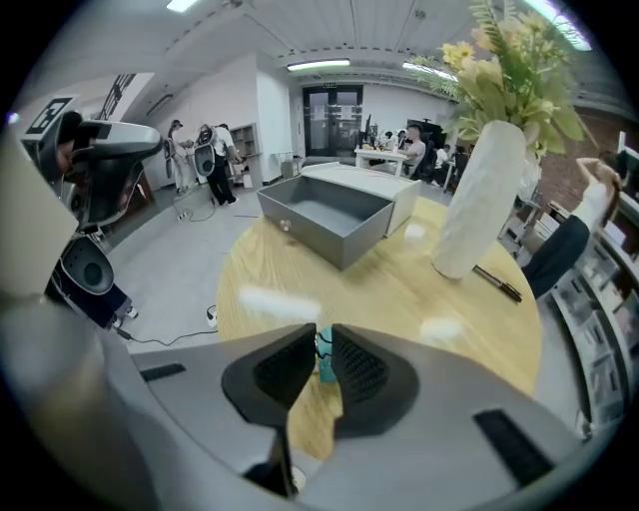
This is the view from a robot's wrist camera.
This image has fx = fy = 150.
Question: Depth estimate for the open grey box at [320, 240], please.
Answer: 188 mm.

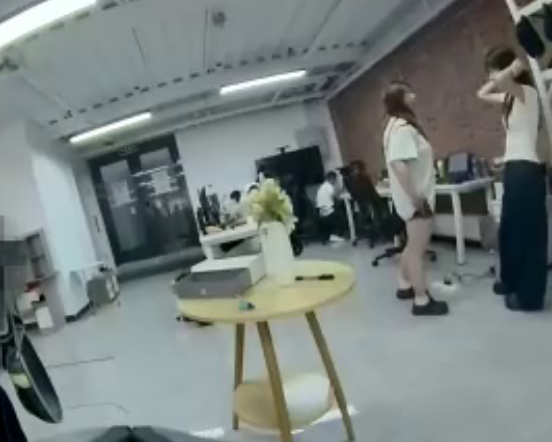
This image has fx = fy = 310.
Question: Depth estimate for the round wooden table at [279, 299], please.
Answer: 878 mm.

